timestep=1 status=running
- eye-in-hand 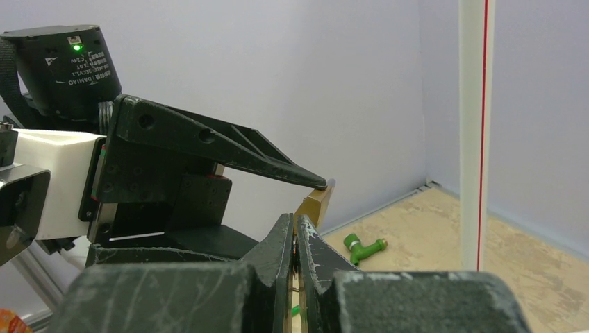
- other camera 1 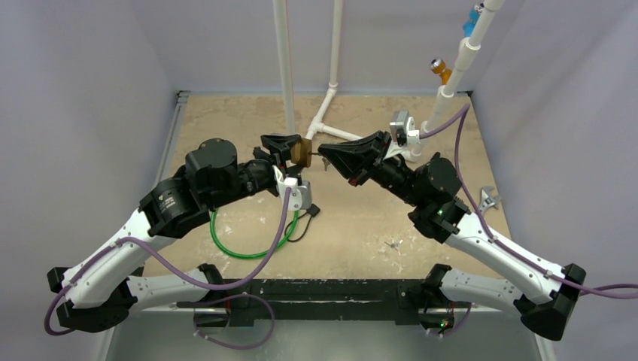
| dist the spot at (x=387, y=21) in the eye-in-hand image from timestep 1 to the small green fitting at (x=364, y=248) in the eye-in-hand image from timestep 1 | 57.3 cm |
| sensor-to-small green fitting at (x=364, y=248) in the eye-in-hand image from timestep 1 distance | 71.6 cm |
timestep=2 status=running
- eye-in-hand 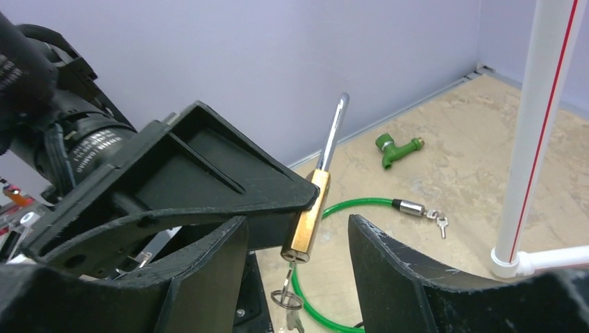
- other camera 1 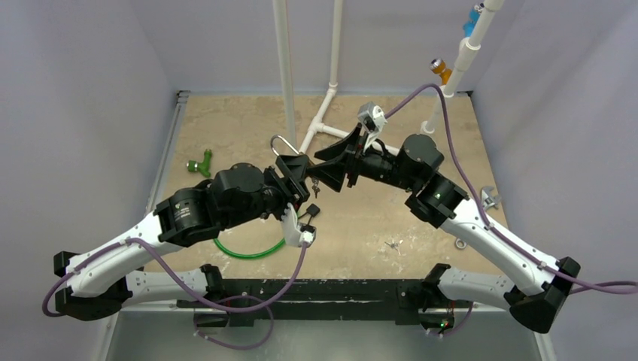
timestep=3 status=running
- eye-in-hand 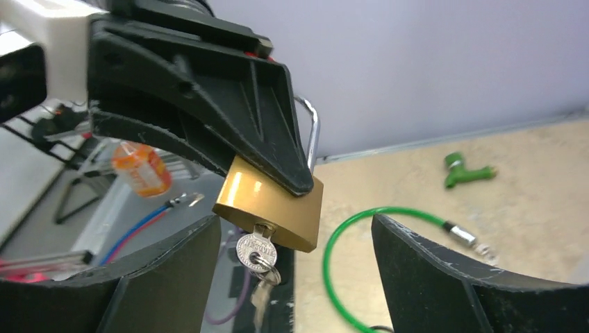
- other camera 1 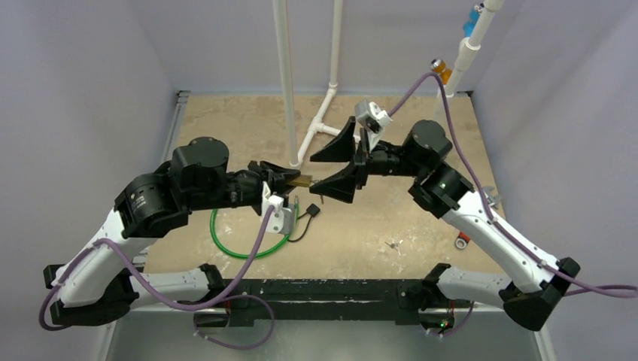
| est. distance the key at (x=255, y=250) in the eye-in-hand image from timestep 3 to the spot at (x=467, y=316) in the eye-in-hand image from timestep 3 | 9.7 cm |
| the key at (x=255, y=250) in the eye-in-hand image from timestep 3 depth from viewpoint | 14.3 cm |
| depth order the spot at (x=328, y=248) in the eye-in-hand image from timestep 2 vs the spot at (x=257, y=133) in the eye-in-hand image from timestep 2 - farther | the spot at (x=257, y=133) in the eye-in-hand image from timestep 2 |
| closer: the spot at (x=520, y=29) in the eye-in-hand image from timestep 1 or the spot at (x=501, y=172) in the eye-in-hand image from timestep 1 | the spot at (x=520, y=29) in the eye-in-hand image from timestep 1 |
